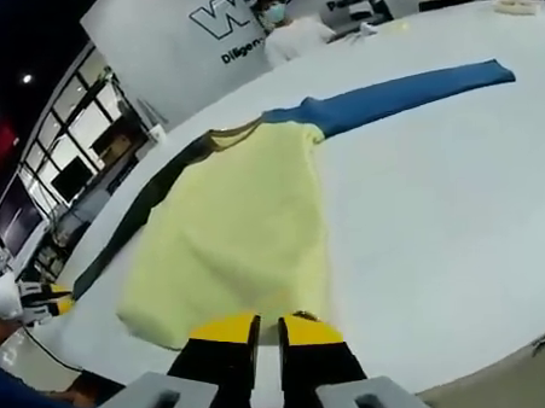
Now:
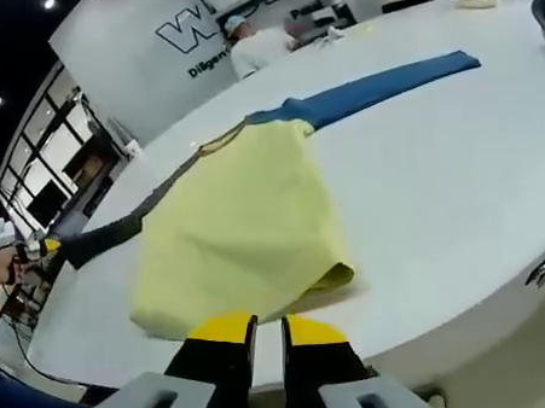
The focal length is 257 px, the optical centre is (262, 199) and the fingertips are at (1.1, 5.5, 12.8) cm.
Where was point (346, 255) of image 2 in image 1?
[320, 295]
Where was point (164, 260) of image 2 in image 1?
[160, 259]
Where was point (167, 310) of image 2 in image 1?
[155, 313]
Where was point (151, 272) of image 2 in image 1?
[146, 270]
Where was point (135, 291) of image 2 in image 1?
[127, 288]
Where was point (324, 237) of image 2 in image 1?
[302, 271]
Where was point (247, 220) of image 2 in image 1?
[239, 231]
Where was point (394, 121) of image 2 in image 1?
[412, 136]
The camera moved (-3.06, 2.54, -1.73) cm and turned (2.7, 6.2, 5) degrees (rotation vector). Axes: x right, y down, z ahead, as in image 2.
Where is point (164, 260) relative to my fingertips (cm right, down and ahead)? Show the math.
Match in image 1: (160, 259)
Lens distortion: small
With the camera's turn undone = (160, 259) rotated by (-2.7, -6.2, -5) degrees = (131, 286)
Disparity in x = 131 - 164 = -33 px
Pixels from centre = 131 - 262 = -131 px
Depth = (focal length × move right - pixels from centre × move ahead) / disparity = (257 × (-3.06) - (-131) × (-1.73)) / (-33) = (-786.42 - 226.63) / (-33) = -1013.05 / (-33) = 30.7 cm
Right of the camera ≈ -12.5 cm
Down from the camera ≈ 7.7 cm
Offset = (right, down, depth) - fingertips = (-12.5, 7.7, 30.7) - (1.1, 5.5, 12.8) = (-13.6, 2.2, 17.9) cm
Between the fingers? no
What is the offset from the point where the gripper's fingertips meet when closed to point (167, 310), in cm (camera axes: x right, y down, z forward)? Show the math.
Match in image 1: (155, 313)
Lens distortion: too large to triangulate
Estimated depth ≈ 21.0 cm
Right of the camera ≈ -8.8 cm
Down from the camera ≈ 10.3 cm
Offset = (right, down, depth) - fingertips = (-8.8, 10.3, 21.0) - (1.1, 5.5, 12.8) = (-9.9, 4.8, 8.2) cm
Between the fingers? no
